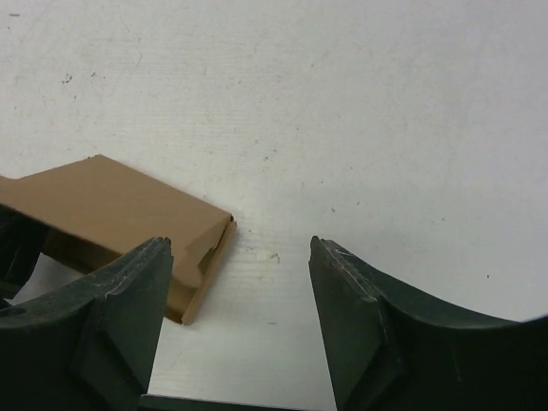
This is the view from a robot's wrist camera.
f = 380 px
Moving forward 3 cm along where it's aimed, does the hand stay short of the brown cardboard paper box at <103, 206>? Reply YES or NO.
YES.
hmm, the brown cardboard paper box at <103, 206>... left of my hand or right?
I'd say left.
